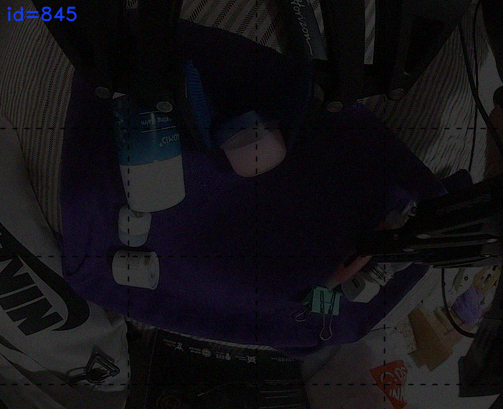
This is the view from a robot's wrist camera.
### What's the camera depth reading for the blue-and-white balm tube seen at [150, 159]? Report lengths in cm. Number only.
9.2

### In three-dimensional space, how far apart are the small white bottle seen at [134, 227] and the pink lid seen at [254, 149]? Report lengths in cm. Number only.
8.9

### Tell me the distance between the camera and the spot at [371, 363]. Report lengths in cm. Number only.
20.4

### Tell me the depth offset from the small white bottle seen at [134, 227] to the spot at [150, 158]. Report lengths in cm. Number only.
-3.0

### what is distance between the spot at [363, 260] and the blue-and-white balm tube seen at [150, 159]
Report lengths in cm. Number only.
16.9

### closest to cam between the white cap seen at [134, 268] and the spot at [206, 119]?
spot at [206, 119]

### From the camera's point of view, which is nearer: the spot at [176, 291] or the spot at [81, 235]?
spot at [81, 235]

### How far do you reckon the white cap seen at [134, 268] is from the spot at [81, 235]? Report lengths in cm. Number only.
4.8

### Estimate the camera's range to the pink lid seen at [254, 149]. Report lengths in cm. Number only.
11.0

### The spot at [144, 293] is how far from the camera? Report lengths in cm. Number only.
15.8

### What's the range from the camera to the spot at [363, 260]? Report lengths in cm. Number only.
15.4

